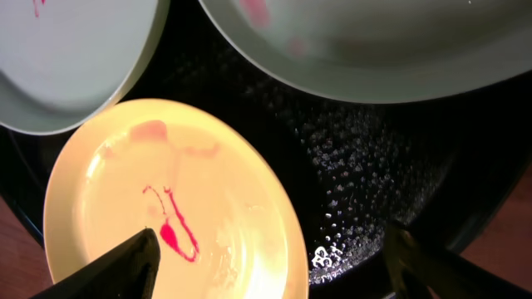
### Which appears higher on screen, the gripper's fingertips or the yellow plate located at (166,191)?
the yellow plate located at (166,191)

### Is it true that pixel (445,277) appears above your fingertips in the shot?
no

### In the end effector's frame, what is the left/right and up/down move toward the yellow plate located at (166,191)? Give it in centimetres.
left 6.2 centimetres / down 2.5 centimetres

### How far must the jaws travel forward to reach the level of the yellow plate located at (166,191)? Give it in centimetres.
7.2 centimetres

